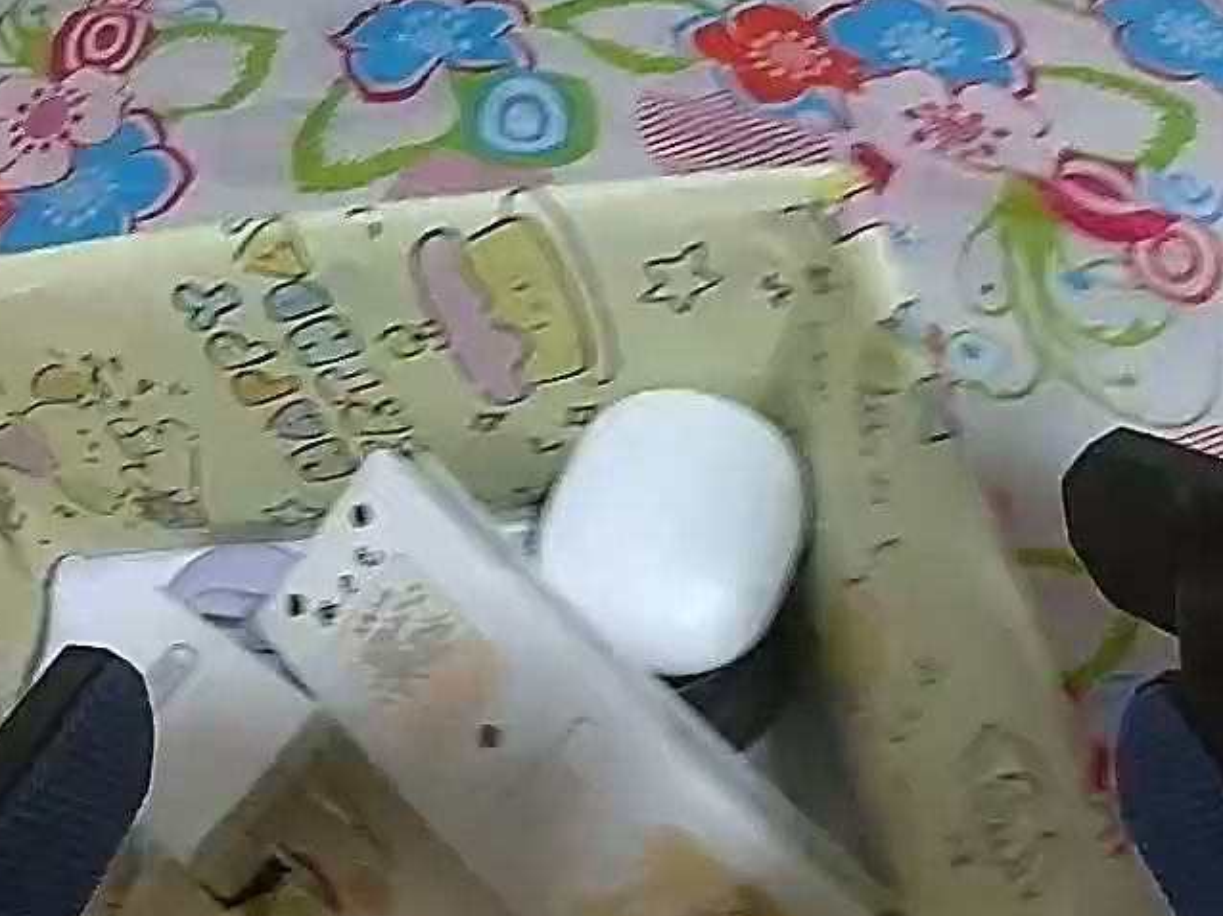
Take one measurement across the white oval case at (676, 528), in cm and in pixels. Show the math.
Physical size ≈ 4.8 cm
Endpoints: (565, 463), (789, 594)
Size in the image = √((789 - 565)² + (594 - 463)²) = 259 px
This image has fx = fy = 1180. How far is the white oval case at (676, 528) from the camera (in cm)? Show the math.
Depth = focal length × physical size / size in the image = 1180 × 4.8 / 259 = 21.9 cm
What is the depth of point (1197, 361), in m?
0.30
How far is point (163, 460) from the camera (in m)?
0.23
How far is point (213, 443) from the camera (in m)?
0.23
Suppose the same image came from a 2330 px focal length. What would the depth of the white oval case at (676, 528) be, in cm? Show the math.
Depth = focal length × physical size / size in the image = 2330 × 4.8 / 259 = 43.2 cm
